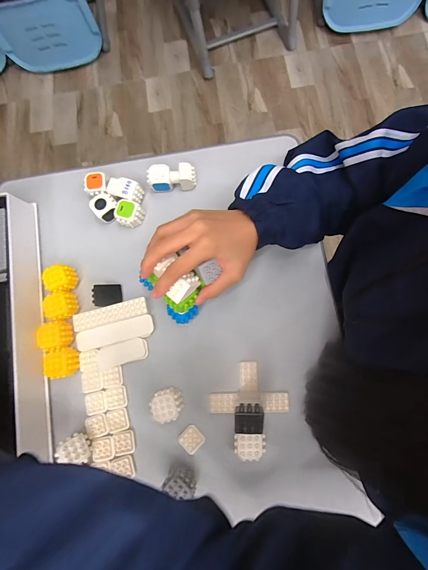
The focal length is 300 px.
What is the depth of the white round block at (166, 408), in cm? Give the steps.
Opposite edges: (166, 388), (166, 423)
Physical size ≈ 4.6 cm
Size in pixels = 423 - 388 = 35 px
Depth = focal length * physical size / size in pixels = 300 * 4.6 / 35 = 39.4 cm
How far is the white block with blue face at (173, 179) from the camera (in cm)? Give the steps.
Opposite edges: (146, 179), (196, 175)
Physical size ≈ 7.6 cm
Size in pixels = sqrt((196 - 146)^2 + (179 - 175)^2) = 50 px
Depth = focal length * physical size / size in pixels = 300 * 7.6 / 50 = 45.6 cm
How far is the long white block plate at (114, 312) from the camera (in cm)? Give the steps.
Opposite edges: (72, 324), (146, 304)
Physical size ≈ 10.7 cm
Size in pixels = sqrt((146 - 72)^2 + (324 - 304)^2) = 77 px
Depth = focal length * physical size / size in pixels = 300 * 10.7 / 77 = 41.7 cm
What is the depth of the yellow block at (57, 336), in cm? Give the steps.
Opposite edges: (35, 336), (74, 336)
Physical size ≈ 5.2 cm
Size in pixels = 74 - 35 = 39 px
Depth = focal length * physical size / size in pixels = 300 * 5.2 / 39 = 40.0 cm
